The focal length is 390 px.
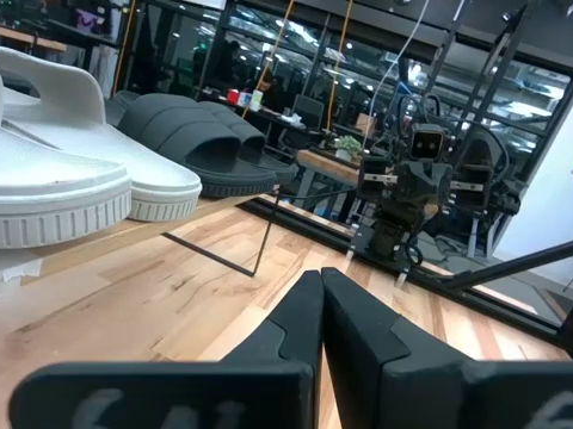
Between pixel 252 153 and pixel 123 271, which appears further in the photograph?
pixel 123 271

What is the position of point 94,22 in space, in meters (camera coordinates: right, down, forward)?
(-2.014, -2.027, 4.031)

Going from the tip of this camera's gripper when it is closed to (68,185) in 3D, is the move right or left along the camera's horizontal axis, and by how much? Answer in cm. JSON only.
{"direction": "left", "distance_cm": 9.3}

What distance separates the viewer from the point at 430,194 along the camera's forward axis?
531 millimetres

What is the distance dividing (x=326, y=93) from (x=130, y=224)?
4.86 metres

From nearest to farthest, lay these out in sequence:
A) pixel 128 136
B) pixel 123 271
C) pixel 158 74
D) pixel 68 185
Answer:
pixel 68 185 < pixel 128 136 < pixel 123 271 < pixel 158 74

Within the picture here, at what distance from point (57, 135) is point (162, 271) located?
0.26 m

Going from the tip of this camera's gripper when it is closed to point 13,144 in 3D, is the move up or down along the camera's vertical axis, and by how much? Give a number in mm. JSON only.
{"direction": "up", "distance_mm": 58}

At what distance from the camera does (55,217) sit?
0.469 ft

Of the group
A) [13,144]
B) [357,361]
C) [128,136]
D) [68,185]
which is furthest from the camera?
[128,136]

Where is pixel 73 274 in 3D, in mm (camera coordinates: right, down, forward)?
(-234, 66, 419)

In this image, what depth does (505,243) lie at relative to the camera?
15.498ft

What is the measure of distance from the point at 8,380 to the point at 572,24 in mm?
5970

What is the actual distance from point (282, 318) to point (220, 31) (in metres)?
5.51

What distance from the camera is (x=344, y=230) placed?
2.959 feet

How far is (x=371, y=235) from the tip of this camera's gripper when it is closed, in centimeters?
74.6

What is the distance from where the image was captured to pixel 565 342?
69.7 cm

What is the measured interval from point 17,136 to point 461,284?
29.13 inches

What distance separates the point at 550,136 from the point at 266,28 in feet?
12.05

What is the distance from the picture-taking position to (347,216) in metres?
3.38

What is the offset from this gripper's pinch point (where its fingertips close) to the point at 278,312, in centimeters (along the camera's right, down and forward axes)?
(-1.1, -0.1, -3.3)

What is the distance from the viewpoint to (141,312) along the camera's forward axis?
39.8 cm

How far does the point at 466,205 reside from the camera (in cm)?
57.7

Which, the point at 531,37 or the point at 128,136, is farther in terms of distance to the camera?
the point at 531,37

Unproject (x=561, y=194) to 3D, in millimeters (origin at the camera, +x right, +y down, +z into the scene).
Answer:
(3221, -230, 4512)

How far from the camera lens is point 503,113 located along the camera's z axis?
4765 millimetres

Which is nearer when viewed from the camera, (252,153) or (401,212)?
(252,153)
